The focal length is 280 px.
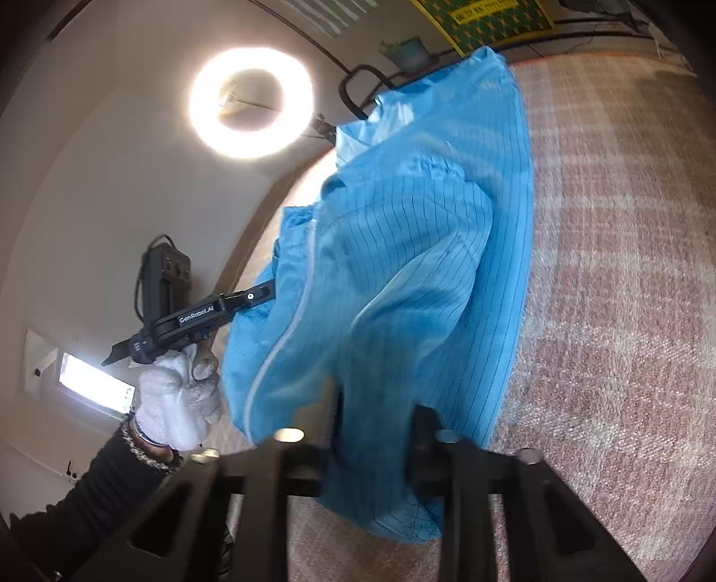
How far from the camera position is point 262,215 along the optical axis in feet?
7.026

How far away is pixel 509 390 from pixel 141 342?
0.316 meters

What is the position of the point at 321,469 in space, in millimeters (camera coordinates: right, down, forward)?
(-12, 47, 72)

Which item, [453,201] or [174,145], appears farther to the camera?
[174,145]

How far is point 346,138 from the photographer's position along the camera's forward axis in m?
0.344

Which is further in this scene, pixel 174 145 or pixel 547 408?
pixel 174 145

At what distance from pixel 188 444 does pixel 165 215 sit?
2.433 m

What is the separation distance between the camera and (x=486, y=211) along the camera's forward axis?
0.123 metres

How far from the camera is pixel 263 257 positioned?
0.520 meters

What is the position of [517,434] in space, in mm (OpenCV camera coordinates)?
(63, 50, 90)

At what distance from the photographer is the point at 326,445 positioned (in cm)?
7.6

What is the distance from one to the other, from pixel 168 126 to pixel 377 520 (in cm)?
297.3

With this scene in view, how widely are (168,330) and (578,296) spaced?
1.047ft

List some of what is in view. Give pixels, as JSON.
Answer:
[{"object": "lit ring light", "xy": [251, 101]}]

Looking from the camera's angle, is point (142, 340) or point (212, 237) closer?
point (142, 340)

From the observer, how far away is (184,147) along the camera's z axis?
1820 mm

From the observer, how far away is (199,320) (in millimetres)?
245

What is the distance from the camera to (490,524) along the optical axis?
0.142 feet
